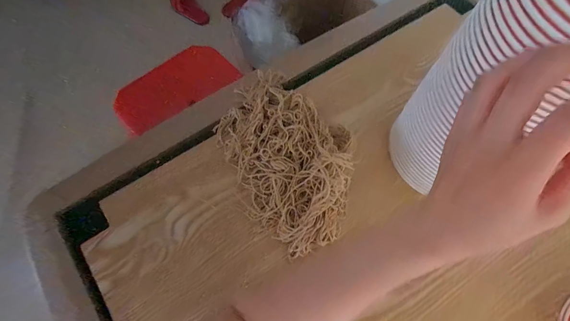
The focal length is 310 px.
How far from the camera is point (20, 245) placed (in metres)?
0.366

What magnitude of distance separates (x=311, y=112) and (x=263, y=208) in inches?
6.05

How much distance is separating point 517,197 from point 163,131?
43.0 cm

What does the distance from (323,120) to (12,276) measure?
1.471ft

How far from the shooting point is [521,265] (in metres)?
0.402

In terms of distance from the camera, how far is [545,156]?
0.529 feet

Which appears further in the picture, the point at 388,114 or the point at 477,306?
the point at 388,114

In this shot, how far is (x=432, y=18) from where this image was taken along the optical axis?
1.875 ft

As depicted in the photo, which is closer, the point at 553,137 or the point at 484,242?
the point at 553,137

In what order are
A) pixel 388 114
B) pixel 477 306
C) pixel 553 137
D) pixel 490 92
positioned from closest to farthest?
1. pixel 553 137
2. pixel 490 92
3. pixel 477 306
4. pixel 388 114

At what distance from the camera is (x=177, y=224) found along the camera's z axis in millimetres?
412

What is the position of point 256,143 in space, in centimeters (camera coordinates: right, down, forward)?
(-4.0, -2.3, 42.5)

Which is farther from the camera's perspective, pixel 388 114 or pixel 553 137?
pixel 388 114

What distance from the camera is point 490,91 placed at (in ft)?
0.591

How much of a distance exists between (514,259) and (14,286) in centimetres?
64.7

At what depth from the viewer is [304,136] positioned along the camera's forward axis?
0.417 metres

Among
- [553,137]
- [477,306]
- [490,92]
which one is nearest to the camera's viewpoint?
[553,137]

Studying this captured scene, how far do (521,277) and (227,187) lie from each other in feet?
1.331

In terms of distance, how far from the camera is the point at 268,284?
1.253 ft

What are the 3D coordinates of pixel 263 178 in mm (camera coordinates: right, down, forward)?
(-29, 25, 421)

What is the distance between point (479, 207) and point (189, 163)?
0.369 m

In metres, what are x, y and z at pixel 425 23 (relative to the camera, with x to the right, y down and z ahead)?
(0.263, -0.255, 0.571)

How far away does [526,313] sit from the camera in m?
0.380
